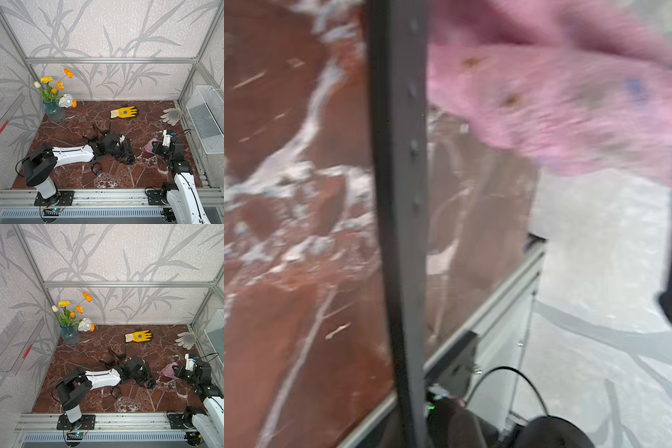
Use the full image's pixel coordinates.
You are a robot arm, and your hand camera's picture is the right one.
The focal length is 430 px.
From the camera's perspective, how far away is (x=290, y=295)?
0.201 m

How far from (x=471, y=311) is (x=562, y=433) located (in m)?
0.134

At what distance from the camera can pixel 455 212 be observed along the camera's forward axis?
0.329 metres

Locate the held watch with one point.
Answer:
(399, 143)

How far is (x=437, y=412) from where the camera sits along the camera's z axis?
1.119 ft

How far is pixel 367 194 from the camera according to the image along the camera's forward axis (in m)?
0.228

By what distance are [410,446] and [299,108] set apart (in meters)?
0.140

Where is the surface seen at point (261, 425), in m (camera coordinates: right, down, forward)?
(-0.090, 0.090, 0.210)

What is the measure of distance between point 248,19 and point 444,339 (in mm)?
301

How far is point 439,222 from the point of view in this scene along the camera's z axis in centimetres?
31.0

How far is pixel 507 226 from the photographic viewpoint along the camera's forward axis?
446 mm

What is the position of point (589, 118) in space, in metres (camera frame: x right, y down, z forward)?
(0.049, -0.035, 0.150)

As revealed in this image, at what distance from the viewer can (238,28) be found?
0.139 m

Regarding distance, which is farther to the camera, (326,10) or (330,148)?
(330,148)

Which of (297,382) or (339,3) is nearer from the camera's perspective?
(339,3)

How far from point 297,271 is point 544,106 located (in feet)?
0.423

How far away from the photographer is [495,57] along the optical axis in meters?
0.154

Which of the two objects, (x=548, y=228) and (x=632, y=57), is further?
(x=548, y=228)
